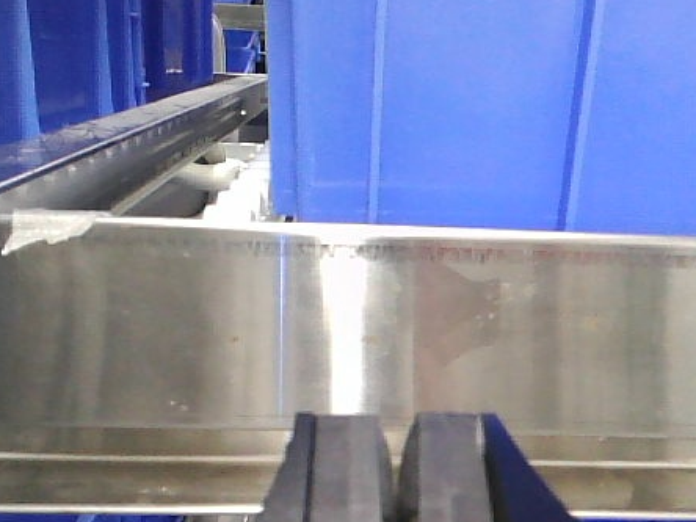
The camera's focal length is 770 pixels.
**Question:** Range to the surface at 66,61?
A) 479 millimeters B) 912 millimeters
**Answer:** A)

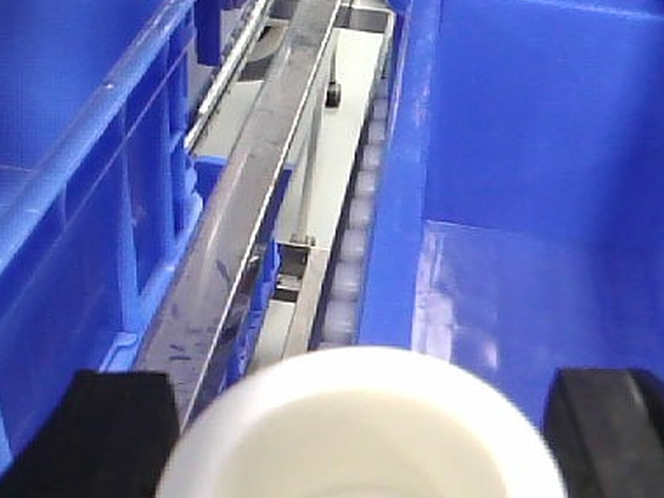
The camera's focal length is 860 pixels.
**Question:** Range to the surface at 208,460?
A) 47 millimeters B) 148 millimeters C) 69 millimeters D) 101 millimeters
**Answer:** D)

